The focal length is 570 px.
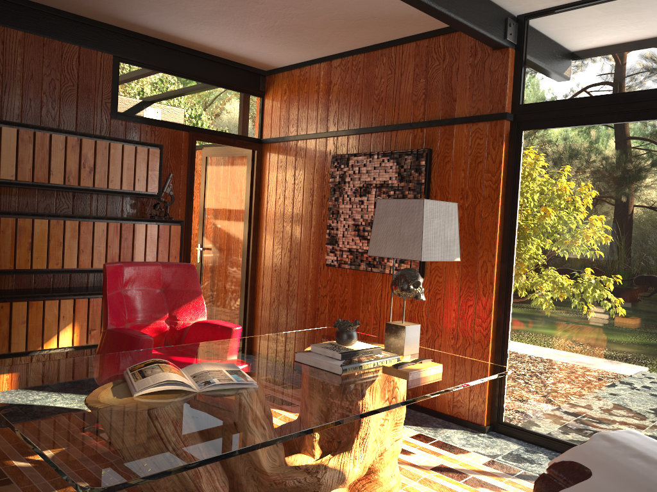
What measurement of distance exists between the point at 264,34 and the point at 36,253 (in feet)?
7.07

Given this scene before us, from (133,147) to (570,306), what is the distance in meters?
3.01

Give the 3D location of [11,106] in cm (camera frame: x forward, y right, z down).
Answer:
(368, -205, -91)

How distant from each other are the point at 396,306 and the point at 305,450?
172 centimetres

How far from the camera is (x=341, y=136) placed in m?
4.43

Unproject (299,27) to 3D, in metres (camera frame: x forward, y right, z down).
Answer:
(3.92, -0.20, -1.51)

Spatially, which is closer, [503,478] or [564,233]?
[503,478]

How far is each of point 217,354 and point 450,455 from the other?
4.88 feet

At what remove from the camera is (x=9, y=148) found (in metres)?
3.40

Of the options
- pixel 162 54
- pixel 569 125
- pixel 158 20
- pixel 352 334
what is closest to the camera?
pixel 352 334

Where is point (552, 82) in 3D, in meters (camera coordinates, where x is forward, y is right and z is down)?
(3.34, 1.31, -0.96)

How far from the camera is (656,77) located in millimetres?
2951

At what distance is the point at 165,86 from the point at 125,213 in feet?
3.45

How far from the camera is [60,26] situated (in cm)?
386

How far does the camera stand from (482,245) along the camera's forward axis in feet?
11.7

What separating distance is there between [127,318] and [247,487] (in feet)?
4.44

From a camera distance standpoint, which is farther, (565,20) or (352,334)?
(565,20)

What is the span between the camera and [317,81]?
15.2 feet

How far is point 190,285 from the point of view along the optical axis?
3.34 meters

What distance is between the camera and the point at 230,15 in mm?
3764

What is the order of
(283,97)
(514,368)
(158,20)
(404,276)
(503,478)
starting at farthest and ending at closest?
(283,97) → (158,20) → (514,368) → (503,478) → (404,276)

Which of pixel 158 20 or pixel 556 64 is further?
pixel 158 20

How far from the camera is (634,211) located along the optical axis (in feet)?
9.89
